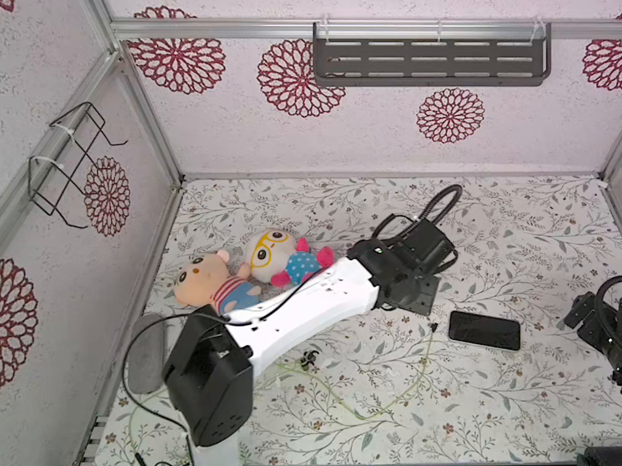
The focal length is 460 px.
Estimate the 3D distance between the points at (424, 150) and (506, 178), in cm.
23.5
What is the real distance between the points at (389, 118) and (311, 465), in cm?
78.2
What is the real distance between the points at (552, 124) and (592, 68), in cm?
16.6
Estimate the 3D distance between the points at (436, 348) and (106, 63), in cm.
89.1
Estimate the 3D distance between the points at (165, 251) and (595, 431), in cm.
98.6
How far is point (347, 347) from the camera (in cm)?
93.1
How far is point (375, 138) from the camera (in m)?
1.199
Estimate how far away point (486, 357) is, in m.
0.917
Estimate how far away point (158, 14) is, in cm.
93.3
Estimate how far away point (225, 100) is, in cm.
109.6
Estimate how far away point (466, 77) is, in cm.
95.0
